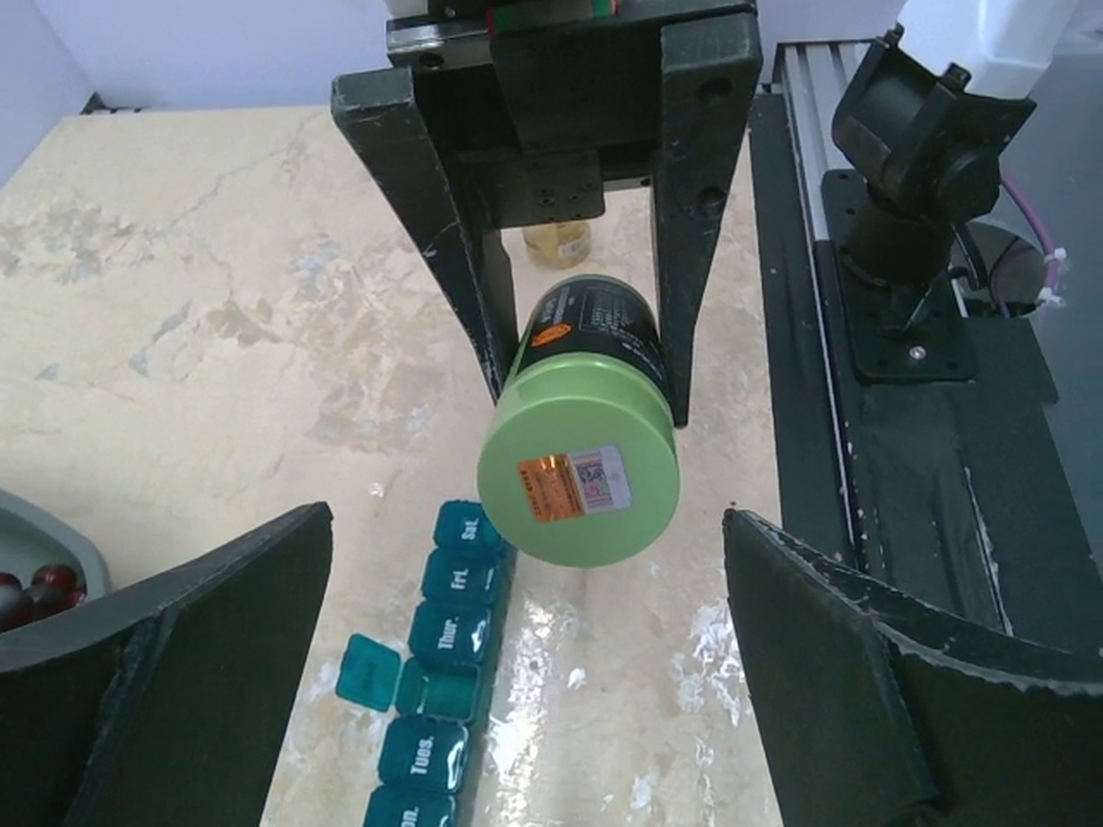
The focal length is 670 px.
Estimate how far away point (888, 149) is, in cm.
35.9
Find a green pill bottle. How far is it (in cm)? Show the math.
Position in the image: (579, 486)
Opposite edges: (493, 421), (673, 421)
Span in pixels = 673 − 493 = 180 px
Real span ≈ 4.4 cm
Depth = focal length × real span / span in pixels = 670 × 4.4 / 180 = 16.4 cm
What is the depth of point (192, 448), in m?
0.443
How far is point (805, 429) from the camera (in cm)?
40.7
